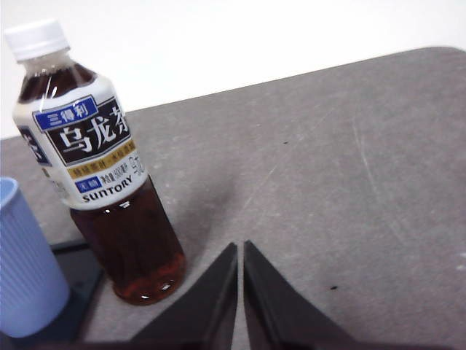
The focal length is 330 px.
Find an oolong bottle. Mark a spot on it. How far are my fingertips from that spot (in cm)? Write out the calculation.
Where the fingertips would meet: at (241, 252), depth: about 12.3 cm
Oolong bottle: at (102, 168), depth: about 20.5 cm
Forward = object depth - fingertip depth = 20.5 - 12.3 = 8.2 cm
Right of the fingertips: about -8.6 cm
Down from the fingertips: about -3.3 cm
Straight-line distance = sqrt(forward^2 + right^2 + down^2) = sqrt(8.2^2 + (-8.6)^2 + (-3.3)^2) = 12.3 cm
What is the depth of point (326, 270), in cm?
25.7
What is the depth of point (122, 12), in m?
0.602
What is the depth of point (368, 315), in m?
0.220
